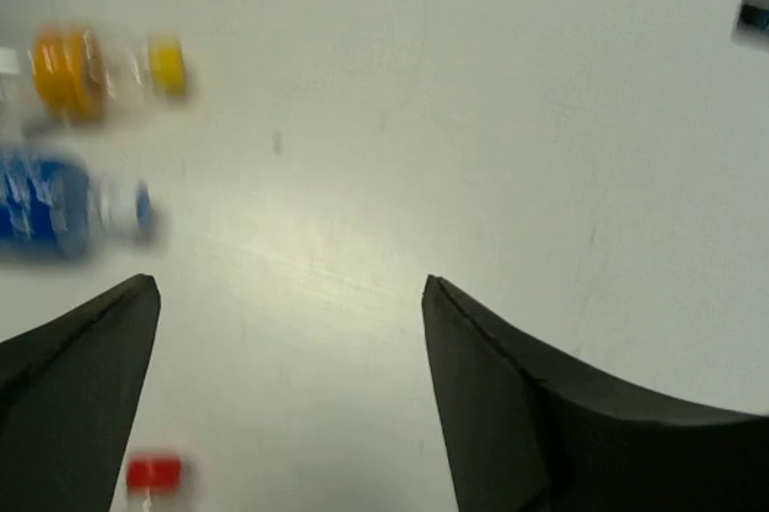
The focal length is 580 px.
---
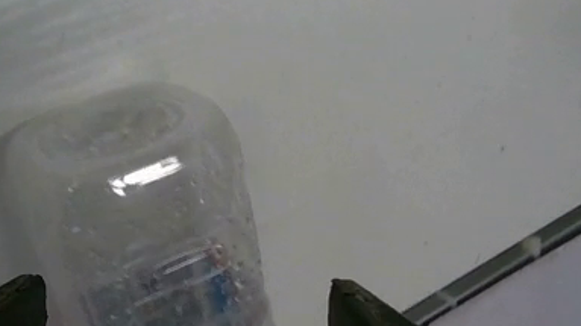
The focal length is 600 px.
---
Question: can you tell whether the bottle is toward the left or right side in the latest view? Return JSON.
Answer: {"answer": "left"}

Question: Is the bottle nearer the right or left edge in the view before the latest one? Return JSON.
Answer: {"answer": "left"}

